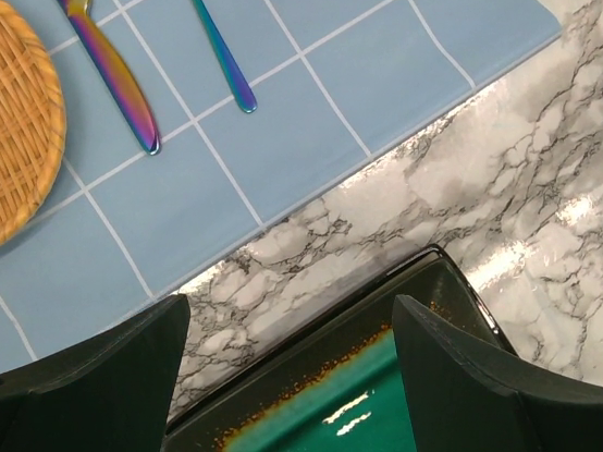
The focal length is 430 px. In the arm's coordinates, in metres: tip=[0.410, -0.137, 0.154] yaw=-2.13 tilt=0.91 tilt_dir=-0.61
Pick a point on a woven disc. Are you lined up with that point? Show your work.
Woven disc: pixel (11, 111)
Spot straight below the gripper: (284, 287)
Offset right in the image ~ -0.163 m
Offset up in the image ~ 0.107 m
Image right, in the arm's axes = (cos(yaw), sin(yaw)) = (cos(-2.13), sin(-2.13)) = (-0.531, -0.848)
Image up, in the arm's axes = (-sin(yaw), cos(yaw)) = (0.848, -0.531)
Move = offset right * image right + offset up * image up = -0.163 * (-0.531, -0.848) + 0.107 * (0.848, -0.531) = (0.177, 0.081) m
New position = tip + move = (0.410, -0.137) + (0.177, 0.081) = (0.587, -0.056) m
Distance to move = sqrt(0.177**2 + 0.081**2) = 0.195 m
Lined up (within 0.02 m)? 0.195 >= 0.02, so no
